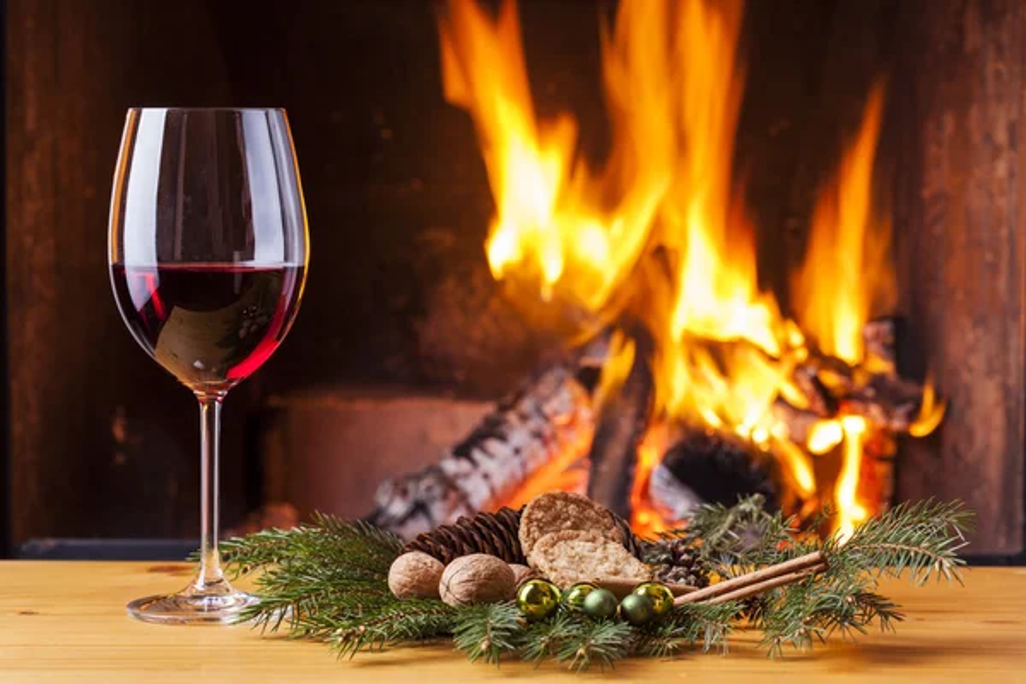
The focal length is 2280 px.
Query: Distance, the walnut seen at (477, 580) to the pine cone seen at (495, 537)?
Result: 65 mm
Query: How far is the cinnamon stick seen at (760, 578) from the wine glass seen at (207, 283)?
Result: 280 mm
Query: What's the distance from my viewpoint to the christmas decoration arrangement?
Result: 960 mm
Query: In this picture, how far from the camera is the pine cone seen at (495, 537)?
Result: 1021 mm
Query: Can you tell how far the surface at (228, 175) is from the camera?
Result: 1010 mm
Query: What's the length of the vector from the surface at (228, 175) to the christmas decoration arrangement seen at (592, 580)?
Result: 242 mm
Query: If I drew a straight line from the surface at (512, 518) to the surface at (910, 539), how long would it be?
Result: 180 mm
